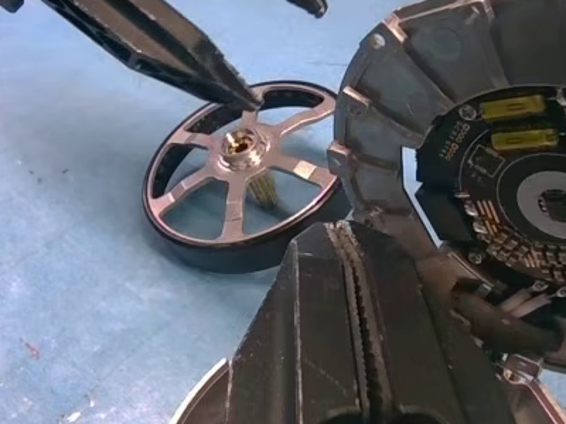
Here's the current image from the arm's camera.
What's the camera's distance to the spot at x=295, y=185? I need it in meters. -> Approx. 0.231 m.
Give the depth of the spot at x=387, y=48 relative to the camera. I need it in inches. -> Approx. 3.7 in.
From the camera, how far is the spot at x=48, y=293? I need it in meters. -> Approx. 0.198 m.
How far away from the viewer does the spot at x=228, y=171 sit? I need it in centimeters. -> Approx. 20.3 cm.
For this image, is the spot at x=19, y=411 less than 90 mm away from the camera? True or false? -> False.
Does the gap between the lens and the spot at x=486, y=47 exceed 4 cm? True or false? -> True.
